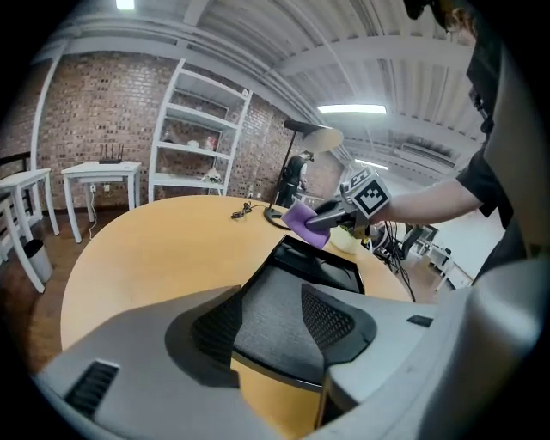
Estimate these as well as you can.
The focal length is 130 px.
What's the camera depth reading for pixel 198,154 in m?
Answer:
1.77 m
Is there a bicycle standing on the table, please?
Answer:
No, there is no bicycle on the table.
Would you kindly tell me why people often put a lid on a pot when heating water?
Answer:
A lid keeps the heat in, so the water boils faster.
From this vantage point, how far off is pixel 199,234 in m?
Answer:
0.34 m
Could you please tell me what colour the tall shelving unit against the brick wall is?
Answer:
The shelving unit is white.
Kindly provide the distance between the cloth @ 299,221 and pixel 198,155. [m]
Answer:
2.19 m
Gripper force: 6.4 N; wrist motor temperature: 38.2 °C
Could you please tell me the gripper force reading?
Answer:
The gripper force is 6.4 N.
How far is the cloth @ 299,221 from me, looking through this camera in m?
Answer:
0.32 m
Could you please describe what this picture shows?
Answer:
A fisheye view from a gripper shows a round wooden table with a black tray and a lamp on it, a person's arm with a marker-covered device beside something purple, and a brick-walled room with white shelves behind.
